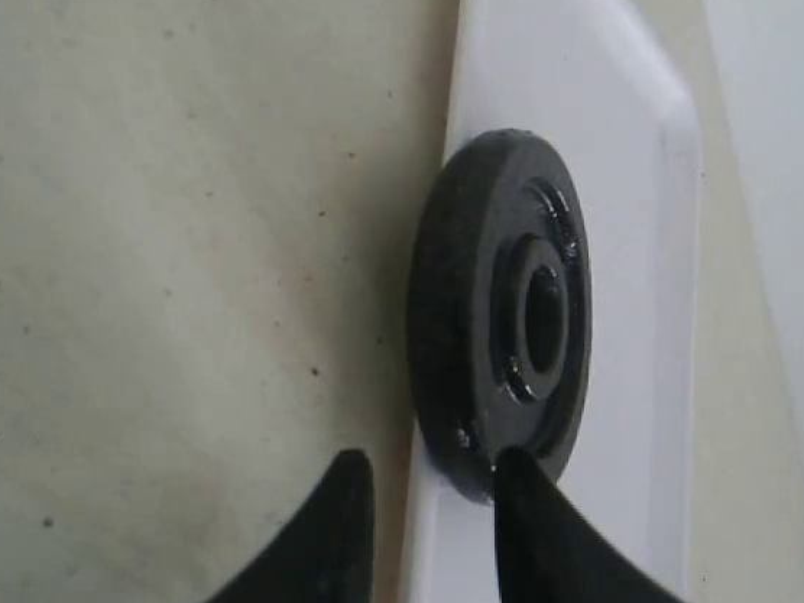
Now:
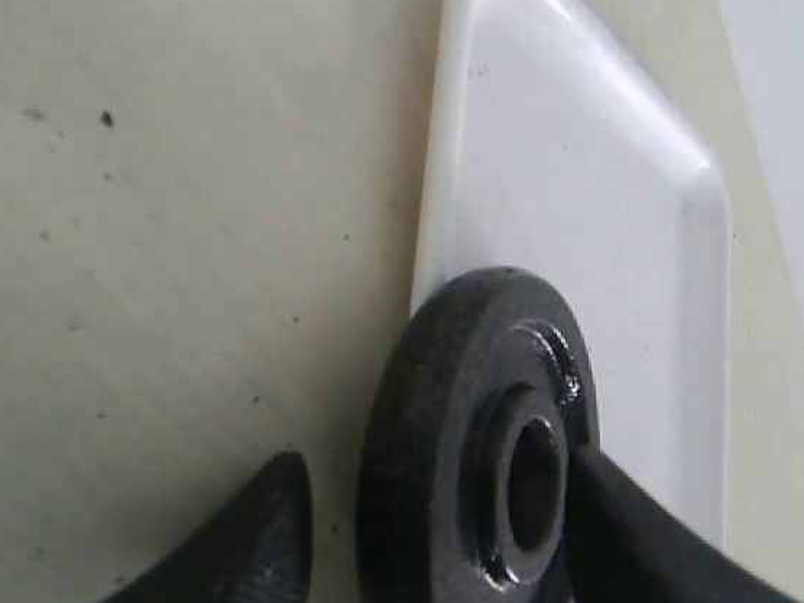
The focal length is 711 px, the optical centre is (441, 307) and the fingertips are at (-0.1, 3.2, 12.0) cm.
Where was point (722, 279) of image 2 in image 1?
[693, 207]
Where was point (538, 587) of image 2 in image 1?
[548, 405]
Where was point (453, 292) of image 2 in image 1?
[480, 142]
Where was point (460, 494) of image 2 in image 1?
[490, 320]
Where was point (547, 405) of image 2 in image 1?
[553, 256]
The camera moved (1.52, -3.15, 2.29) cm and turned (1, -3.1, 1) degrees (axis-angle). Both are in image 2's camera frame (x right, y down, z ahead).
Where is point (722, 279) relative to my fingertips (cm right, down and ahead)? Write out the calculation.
Same point in image 1: (693, 207)
Lens distortion: small
Without the rotation = (693, 207) rotated by (-1, 3.1, -1) degrees = (735, 213)
Parallax in y = 213 - 279 = -66 px
Pixels from centre = 213 - 307 = -94 px
Depth = (focal length * move down - pixels from centre * move ahead) / parallax = (711 * (-3.15) - (-94) * 2.29) / (-66) = (-2239.65 - (-215.26)) / (-66) = -2024.39 / (-66) = 30.7 cm
Right of the camera = (x - centre x) * depth / focal length = (722 - 441) * 30.7 / 711 = 12.1 cm
Down from the camera = (y - centre y) * depth / focal length = (279 - 307) * 30.7 / 711 = -1.2 cm
Offset = (right, down, depth) - fingertips = (12.1, -1.2, 30.7) - (-0.1, 3.2, 12.0) = (12.2, -4.4, 18.7) cm
Between the fingers? no
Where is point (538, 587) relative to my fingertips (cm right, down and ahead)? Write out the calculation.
Same point in image 1: (548, 405)
Lens distortion: small
Without the rotation = (548, 405) rotated by (-1, 3.1, -1) degrees = (590, 416)
Parallax in y = 416 - 587 = -171 px
Pixels from centre = 416 - 307 = 109 px
Depth = (focal length * move down - pixels from centre * move ahead) / parallax = (711 * (-3.15) - 109 * 2.29) / (-171) = (-2239.65 - 249.61) / (-171) = -2489.26 / (-171) = 14.6 cm
Right of the camera = (x - centre x) * depth / focal length = (538 - 441) * 14.6 / 711 = 2.0 cm
Down from the camera = (y - centre y) * depth / focal length = (587 - 307) * 14.6 / 711 = 5.7 cm
Offset = (right, down, depth) - fingertips = (2.0, 5.7, 14.6) - (-0.1, 3.2, 12.0) = (2.1, 2.5, 2.6) cm
Between the fingers? no
